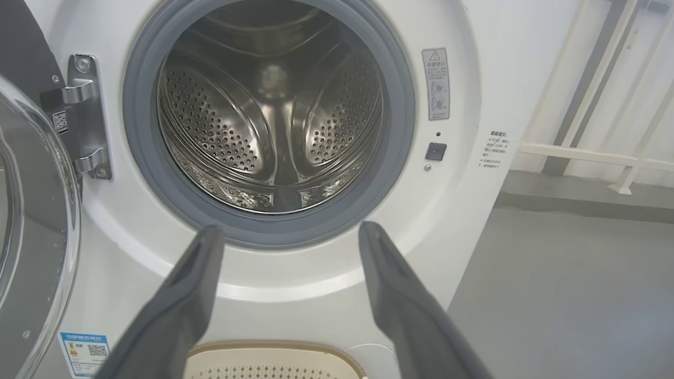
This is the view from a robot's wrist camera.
The spot at pixel [632, 229] has a depth from the camera of 1330 millimeters.
The spot at pixel [585, 12] has a depth from the camera of 1078 millimeters.
The spot at pixel [497, 249] has a depth from the camera of 1072 millimeters.
The spot at pixel [665, 76] has a depth from the camera of 1171 millimeters.
The spot at pixel [165, 174] has a depth from the camera of 385 millimeters.
